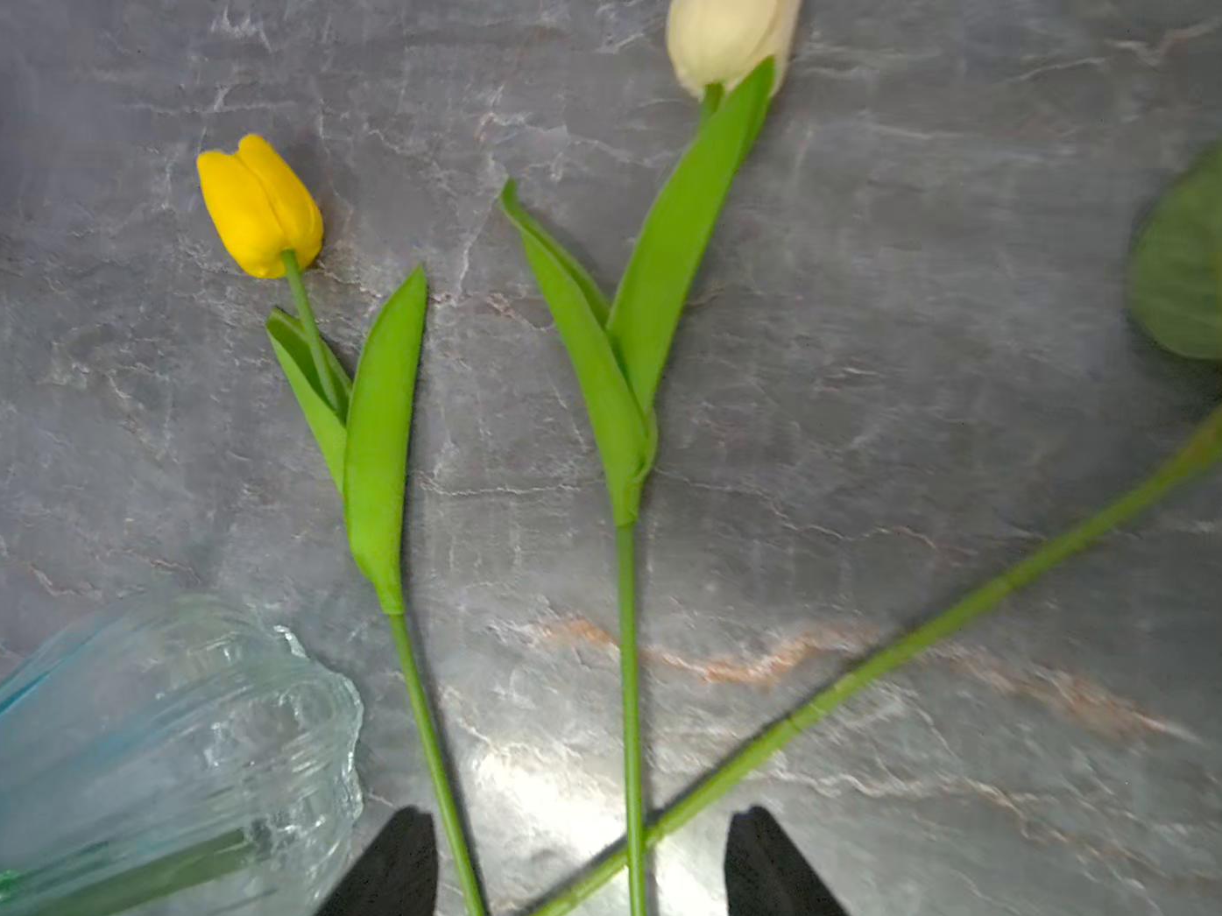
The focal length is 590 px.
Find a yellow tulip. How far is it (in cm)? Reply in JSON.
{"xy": [261, 205], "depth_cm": 20.0}
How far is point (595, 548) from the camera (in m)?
0.191
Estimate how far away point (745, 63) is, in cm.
16.6
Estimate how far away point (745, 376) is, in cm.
18.0
